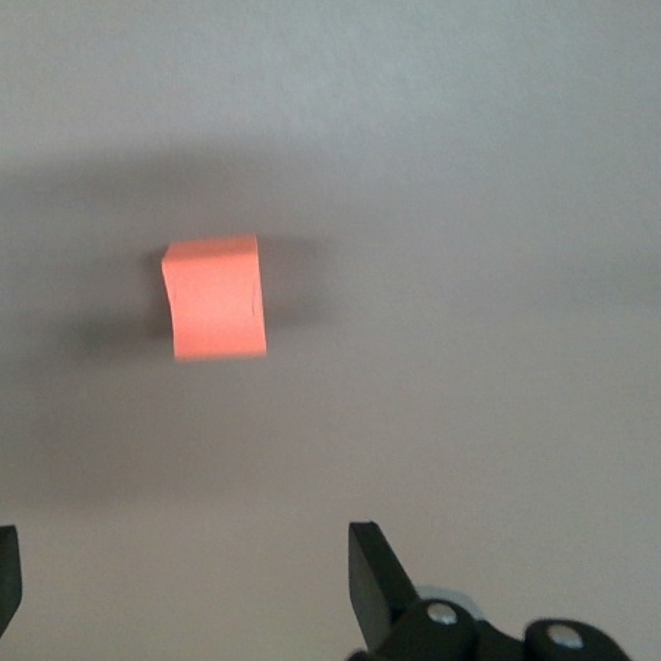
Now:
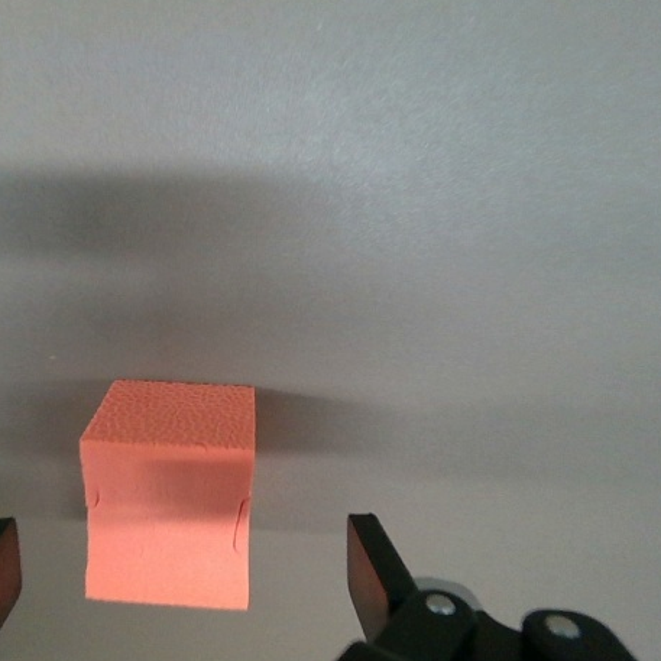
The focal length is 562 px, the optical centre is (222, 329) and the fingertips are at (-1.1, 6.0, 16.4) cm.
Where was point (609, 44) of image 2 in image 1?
out of view
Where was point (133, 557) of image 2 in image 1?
[202, 330]
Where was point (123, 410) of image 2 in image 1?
[181, 249]
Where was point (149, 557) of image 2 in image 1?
[210, 329]
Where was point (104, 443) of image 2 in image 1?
[174, 263]
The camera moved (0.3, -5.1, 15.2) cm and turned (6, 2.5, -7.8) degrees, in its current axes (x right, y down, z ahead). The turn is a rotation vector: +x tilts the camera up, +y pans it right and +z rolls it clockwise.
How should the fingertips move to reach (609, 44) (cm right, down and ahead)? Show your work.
Match in image 1: out of view, so can't triangulate
Depth by eye ≈ 20.7 cm
Right of the camera ≈ 14.5 cm
Down from the camera ≈ -10.6 cm
From the fingertips = (right, down, depth) − fingertips = (14.5, -10.6, 20.7) − (-1.1, 6.0, 16.4) = (15.6, -16.6, 4.3) cm
Between the fingers? no
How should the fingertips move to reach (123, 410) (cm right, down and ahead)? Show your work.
Match in image 1: (181, 249)
Lens distortion: small
Without the rotation = (181, 249) rotated by (-6, -2.5, 7.8) degrees = (164, 302)
Parallax in y = 302 − 410 = -108 px
Pixels from centre = 302 − 329 = -27 px
Depth = (focal length × move down − pixels from centre × move ahead) / parallax = (562 × (-5.1) − (-27) × 15.2) / (-108) = (-2866.2 − (-410.4)) / (-108) = -2455.8 / (-108) = 22.7 cm
Right of the camera = (x − centre x) × depth / focal length = (123 − 222) × 22.7 / 562 = -4.0 cm
Down from the camera = (y − centre y) × depth / focal length = (410 − 329) × 22.7 / 562 = 3.3 cm
From the fingertips = (right, down, depth) − fingertips = (-4.0, 3.3, 22.7) − (-1.1, 6.0, 16.4) = (-2.9, -2.7, 6.3) cm
Between the fingers? no
